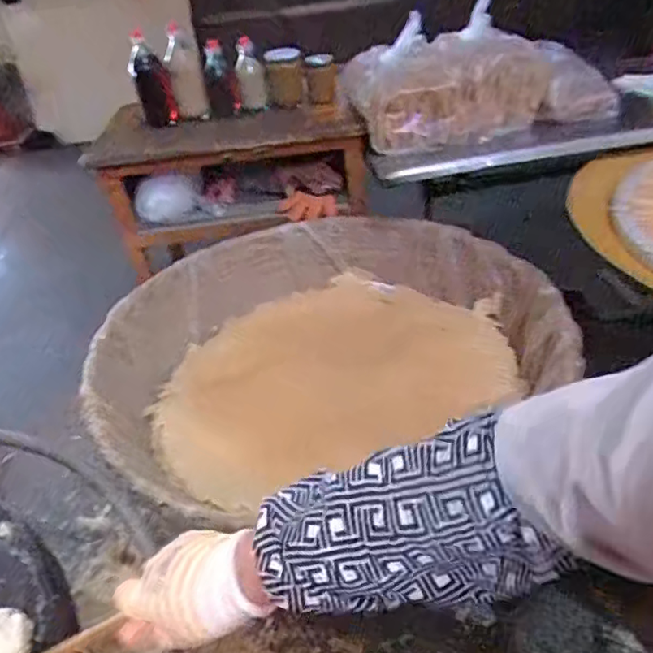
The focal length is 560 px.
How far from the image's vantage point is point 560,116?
41.89 inches

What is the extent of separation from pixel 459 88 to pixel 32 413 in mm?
1580

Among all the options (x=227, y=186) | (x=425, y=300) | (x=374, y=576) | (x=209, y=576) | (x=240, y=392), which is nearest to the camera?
(x=374, y=576)

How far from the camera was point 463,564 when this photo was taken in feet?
1.29

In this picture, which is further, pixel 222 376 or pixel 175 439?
pixel 222 376

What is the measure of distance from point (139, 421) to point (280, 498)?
2.090ft

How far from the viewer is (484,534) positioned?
36.2cm

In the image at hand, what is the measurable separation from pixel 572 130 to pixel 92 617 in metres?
1.27

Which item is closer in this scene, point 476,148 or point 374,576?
point 374,576

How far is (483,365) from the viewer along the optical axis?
983 mm

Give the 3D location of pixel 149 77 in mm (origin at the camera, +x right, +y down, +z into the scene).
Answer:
(-423, -595, 1347)

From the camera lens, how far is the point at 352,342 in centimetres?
115.8

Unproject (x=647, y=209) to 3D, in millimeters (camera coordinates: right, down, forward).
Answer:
(477, -174, 836)

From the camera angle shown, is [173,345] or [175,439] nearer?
[175,439]

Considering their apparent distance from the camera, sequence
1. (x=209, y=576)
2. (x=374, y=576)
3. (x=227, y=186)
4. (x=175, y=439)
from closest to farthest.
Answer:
(x=374, y=576) → (x=209, y=576) → (x=175, y=439) → (x=227, y=186)

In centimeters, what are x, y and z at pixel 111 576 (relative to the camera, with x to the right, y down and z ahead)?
(-40.9, 47.5, 107.1)

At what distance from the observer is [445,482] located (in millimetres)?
362

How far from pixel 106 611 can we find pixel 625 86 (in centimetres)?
136.0

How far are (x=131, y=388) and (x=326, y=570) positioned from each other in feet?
2.37

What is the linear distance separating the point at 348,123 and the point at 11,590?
3.235ft

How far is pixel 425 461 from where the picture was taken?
14.79 inches

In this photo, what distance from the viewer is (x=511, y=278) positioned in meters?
1.06

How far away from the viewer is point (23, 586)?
1.665 feet
